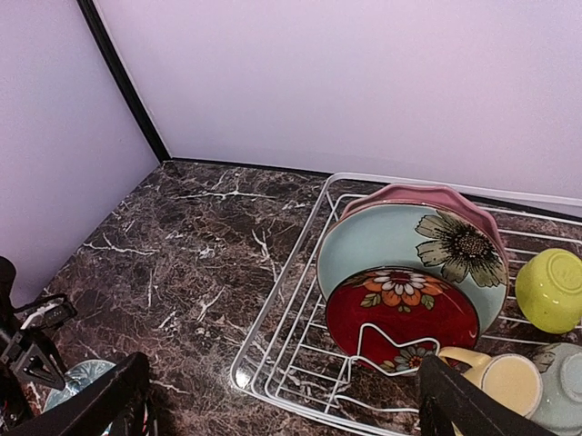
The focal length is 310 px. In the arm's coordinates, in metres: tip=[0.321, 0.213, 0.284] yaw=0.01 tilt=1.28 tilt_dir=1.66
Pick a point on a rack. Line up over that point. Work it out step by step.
Rack: pixel (289, 365)
Where the gripper would land: below the image
Gap right in the image ≈ -0.064 m
Gap up in the image ≈ 0.108 m
Image right, in the arm's axes = (cos(yaw), sin(yaw)) = (cos(0.01), sin(0.01)) = (1.000, 0.010)
Image up, in the arm's axes = (-sin(yaw), cos(yaw)) = (-0.010, 1.000)
Move = gap right × image right + gap up × image up = -0.064 × (1.000, 0.010) + 0.108 × (-0.010, 1.000) = (-0.065, 0.107) m
Goal = tip + move = (0.321, 0.213) + (-0.065, 0.107) = (0.256, 0.320) m
Distance to move = √((-0.065)² + 0.107²) = 0.125 m
Lined up already (within 0.02 m)? 0.125 ≥ 0.02, so no
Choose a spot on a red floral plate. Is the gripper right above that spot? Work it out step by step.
Red floral plate: pixel (406, 302)
Where the gripper would land: below the image
Gap right in the image ≈ 0.077 m
Gap up in the image ≈ 0.113 m
Image right, in the arm's axes = (cos(yaw), sin(yaw)) = (cos(0.01), sin(0.01)) = (1.000, 0.010)
Image up, in the arm's axes = (-sin(yaw), cos(yaw)) = (-0.010, 1.000)
Move = gap right × image right + gap up × image up = 0.077 × (1.000, 0.010) + 0.113 × (-0.010, 1.000) = (0.076, 0.114) m
Goal = tip + move = (0.321, 0.213) + (0.076, 0.114) = (0.397, 0.327) m
Distance to move = √(0.076² + 0.114²) = 0.137 m
Lined up (within 0.02 m)? 0.137 ≥ 0.02, so no
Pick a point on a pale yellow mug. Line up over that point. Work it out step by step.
Pale yellow mug: pixel (507, 377)
Where the gripper would land: below the image
Gap right in the image ≈ 0.138 m
Gap up in the image ≈ 0.012 m
Image right, in the arm's axes = (cos(yaw), sin(yaw)) = (cos(0.01), sin(0.01)) = (1.000, 0.010)
Image up, in the arm's axes = (-sin(yaw), cos(yaw)) = (-0.010, 1.000)
Move = gap right × image right + gap up × image up = 0.138 × (1.000, 0.010) + 0.012 × (-0.010, 1.000) = (0.138, 0.013) m
Goal = tip + move = (0.321, 0.213) + (0.138, 0.013) = (0.459, 0.226) m
Distance to move = √(0.138² + 0.013²) = 0.139 m
Lined up already (within 0.02 m)? 0.139 ≥ 0.02, so no
